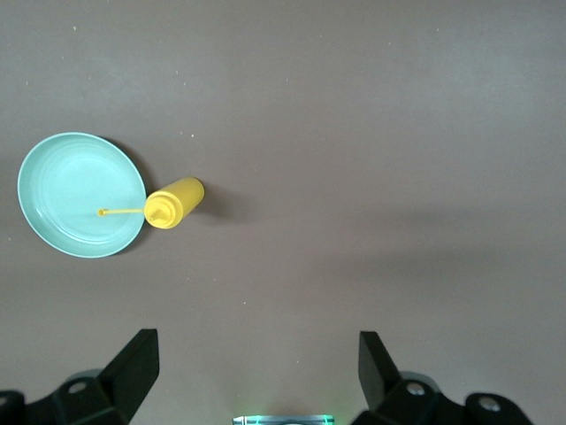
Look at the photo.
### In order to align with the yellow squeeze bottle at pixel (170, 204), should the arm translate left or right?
left

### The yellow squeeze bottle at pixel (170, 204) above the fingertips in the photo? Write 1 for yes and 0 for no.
1

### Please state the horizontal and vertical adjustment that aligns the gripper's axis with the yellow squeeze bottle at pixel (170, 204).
0.124 m left, 0.043 m up

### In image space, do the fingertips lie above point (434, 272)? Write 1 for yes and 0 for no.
0

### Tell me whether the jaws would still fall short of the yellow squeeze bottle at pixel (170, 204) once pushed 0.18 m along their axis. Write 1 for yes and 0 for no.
1

